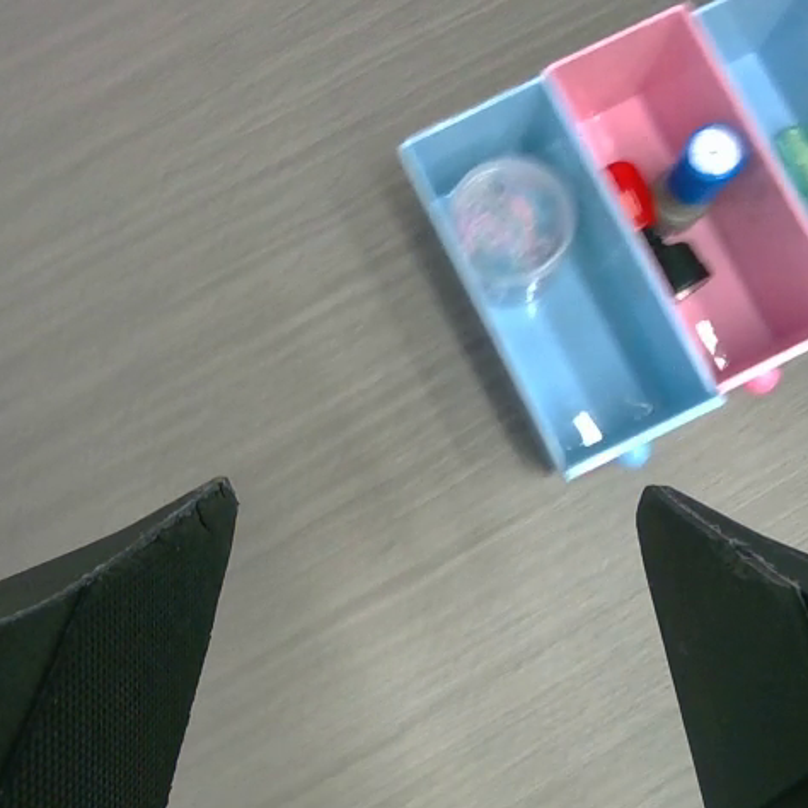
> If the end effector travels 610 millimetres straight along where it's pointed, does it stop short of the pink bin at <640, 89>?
nope
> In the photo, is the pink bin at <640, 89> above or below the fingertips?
above
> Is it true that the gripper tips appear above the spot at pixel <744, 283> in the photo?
nope
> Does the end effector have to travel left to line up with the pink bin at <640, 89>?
nope
